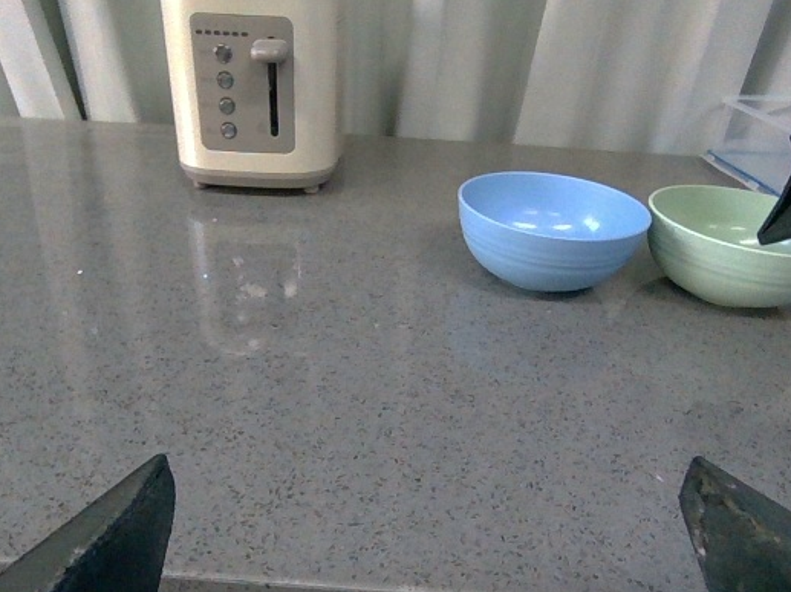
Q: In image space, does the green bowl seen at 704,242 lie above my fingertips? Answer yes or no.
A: yes
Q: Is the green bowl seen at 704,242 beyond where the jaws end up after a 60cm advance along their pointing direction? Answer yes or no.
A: no
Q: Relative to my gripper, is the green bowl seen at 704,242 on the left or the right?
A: right
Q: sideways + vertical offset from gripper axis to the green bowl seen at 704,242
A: 20.6cm to the right, 6.3cm down
